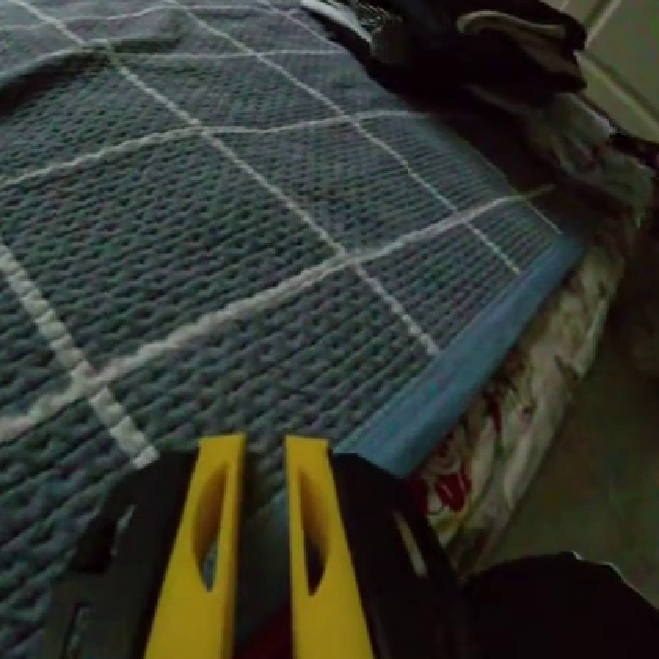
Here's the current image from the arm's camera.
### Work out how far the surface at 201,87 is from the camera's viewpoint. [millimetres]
386

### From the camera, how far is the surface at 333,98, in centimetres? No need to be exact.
47

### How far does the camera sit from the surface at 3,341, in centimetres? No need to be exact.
16

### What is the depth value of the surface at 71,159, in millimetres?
259

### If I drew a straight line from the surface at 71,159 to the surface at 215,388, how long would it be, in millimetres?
197

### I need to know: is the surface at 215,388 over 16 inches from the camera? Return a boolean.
False

